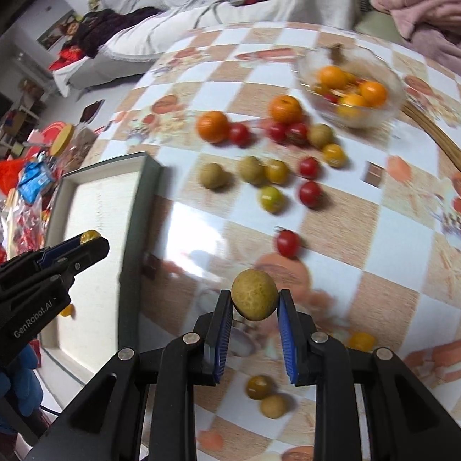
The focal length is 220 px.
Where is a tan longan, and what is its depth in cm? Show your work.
Position in the image: (255, 299)
Edges: (245, 270), (264, 319)
Size in pixels = √((264 - 245)² + (319 - 270)²) = 53 px
Real size ≈ 2.8 cm
Distance = focal length × real size / size in pixels = 220 × 2.8 / 53 = 11.6 cm
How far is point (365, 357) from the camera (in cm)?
6.5
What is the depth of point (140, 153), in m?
0.212
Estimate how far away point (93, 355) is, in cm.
20.4
